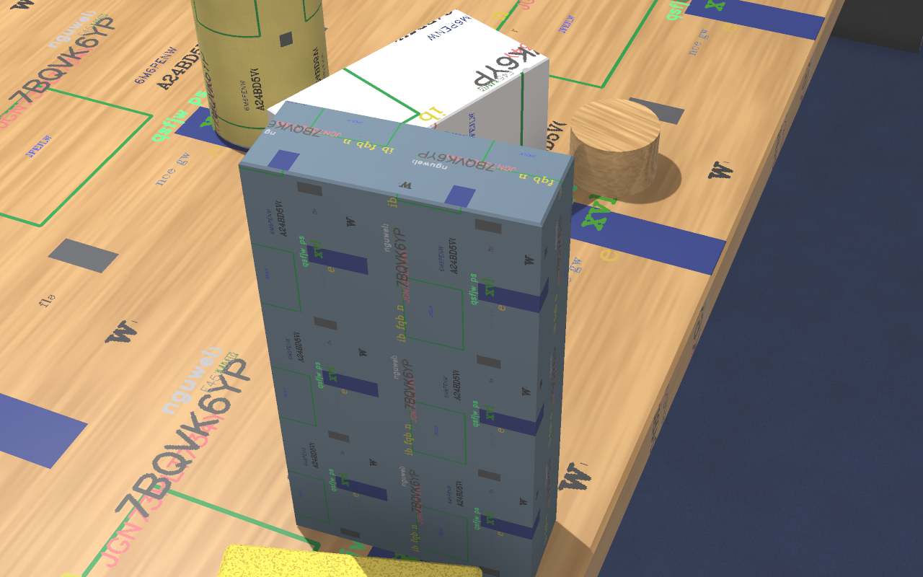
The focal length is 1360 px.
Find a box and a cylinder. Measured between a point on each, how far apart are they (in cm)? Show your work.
Box: at (414, 331), depth: about 44.3 cm
Cylinder: at (614, 147), depth: about 67.5 cm
Offset in the image plane: about 12.4 cm
Depth offset = 67.5 - 44.3 = 23.2 cm
Straight-line distance = sqrt(offset in the image plane^2 + depth offset^2) = sqrt(12.4^2 + 23.2^2) = 26.3 cm
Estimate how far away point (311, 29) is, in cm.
68.8
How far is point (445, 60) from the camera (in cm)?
65.3
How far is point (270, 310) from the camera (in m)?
0.460
